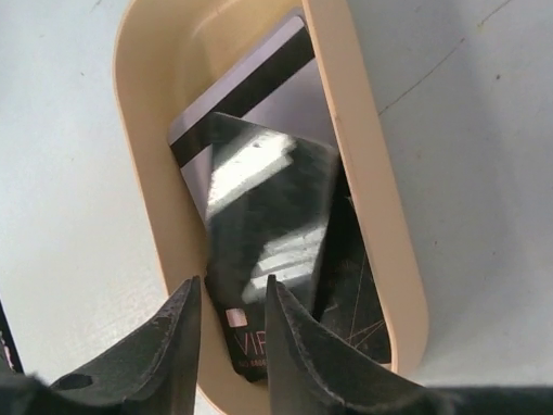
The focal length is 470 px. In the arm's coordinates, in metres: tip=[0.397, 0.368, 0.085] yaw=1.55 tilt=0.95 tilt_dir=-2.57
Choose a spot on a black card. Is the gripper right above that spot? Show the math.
Black card: at (268, 213)
Spot straight below the gripper: (302, 264)
Gap right in the image ≈ -0.016 m
Gap up in the image ≈ 0.019 m
Image right, in the arm's axes = (cos(yaw), sin(yaw)) = (cos(1.55), sin(1.55)) = (0.021, 1.000)
Image up, in the arm's axes = (-sin(yaw), cos(yaw)) = (-1.000, 0.021)
Move = gap right · image right + gap up · image up = -0.016 · (0.021, 1.000) + 0.019 · (-1.000, 0.021) = (-0.019, -0.016) m
Goal = tip + move = (0.397, 0.368) + (-0.019, -0.016) = (0.378, 0.352) m
Length of the move = √((-0.019)² + (-0.016)²) = 0.025 m
Lined up (within 0.02 m)? 0.025 ≥ 0.02, so no
